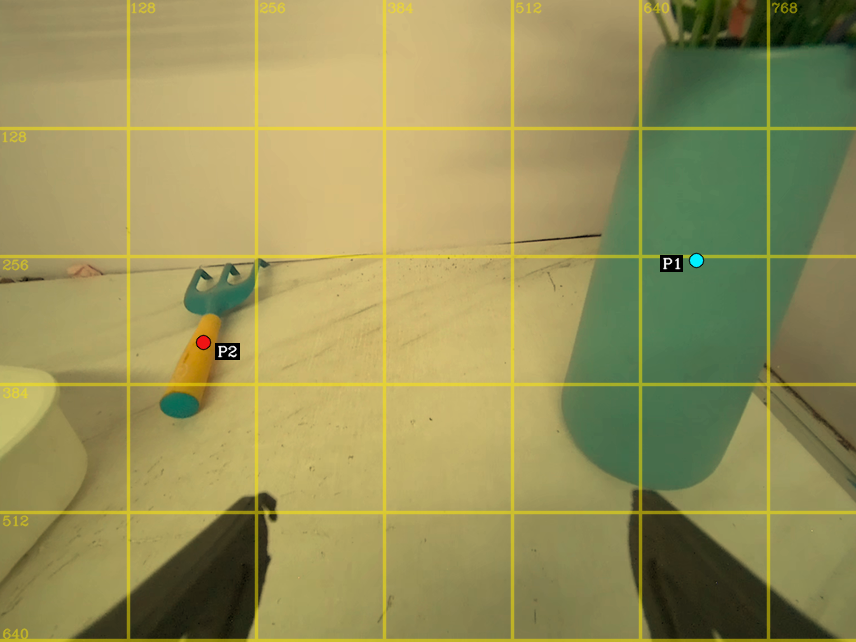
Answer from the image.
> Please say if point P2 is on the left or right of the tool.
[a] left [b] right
[a]
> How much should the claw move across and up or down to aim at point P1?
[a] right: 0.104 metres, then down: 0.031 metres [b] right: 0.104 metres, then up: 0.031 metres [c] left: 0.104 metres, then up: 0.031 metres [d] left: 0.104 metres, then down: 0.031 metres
[b]
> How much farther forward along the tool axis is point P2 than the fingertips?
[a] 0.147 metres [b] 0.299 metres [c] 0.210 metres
[c]
